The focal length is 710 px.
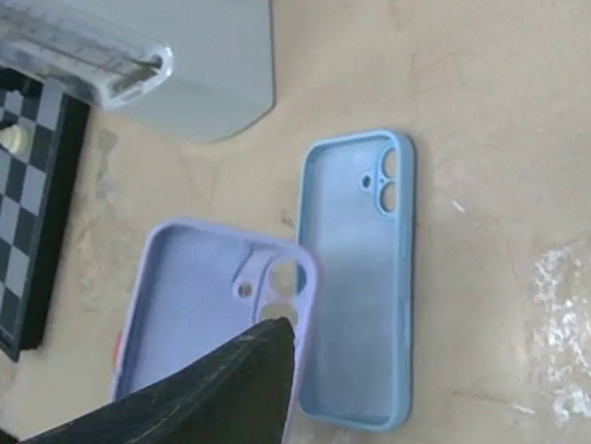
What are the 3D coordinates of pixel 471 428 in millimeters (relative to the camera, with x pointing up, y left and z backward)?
(-95, -81, -313)

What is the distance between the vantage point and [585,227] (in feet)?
0.914

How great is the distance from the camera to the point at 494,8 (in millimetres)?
325

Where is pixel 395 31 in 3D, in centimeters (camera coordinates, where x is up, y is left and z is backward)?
(10.1, -5.3, -37.3)

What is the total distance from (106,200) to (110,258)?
4.7 cm

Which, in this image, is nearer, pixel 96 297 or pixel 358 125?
pixel 358 125

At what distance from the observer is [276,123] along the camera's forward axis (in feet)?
1.450

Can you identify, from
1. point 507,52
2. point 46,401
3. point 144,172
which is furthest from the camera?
point 46,401

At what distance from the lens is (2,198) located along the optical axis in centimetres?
68.6

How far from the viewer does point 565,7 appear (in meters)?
0.296

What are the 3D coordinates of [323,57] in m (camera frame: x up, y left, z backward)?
(0.095, -0.017, -0.415)

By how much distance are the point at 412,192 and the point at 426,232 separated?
2.2 cm

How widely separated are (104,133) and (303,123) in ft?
0.780

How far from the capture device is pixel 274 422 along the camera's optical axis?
132 millimetres

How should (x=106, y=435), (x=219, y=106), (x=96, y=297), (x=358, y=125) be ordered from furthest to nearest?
(x=96, y=297) → (x=219, y=106) → (x=358, y=125) → (x=106, y=435)

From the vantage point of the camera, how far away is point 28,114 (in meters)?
0.658

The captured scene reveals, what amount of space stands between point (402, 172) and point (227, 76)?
13.3 centimetres

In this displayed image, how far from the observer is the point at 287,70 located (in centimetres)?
43.8

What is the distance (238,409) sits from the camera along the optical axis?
0.373ft

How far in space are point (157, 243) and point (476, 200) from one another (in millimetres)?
143

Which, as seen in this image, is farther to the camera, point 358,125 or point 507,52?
point 358,125

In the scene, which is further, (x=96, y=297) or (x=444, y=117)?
(x=96, y=297)

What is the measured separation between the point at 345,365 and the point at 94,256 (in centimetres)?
28.9
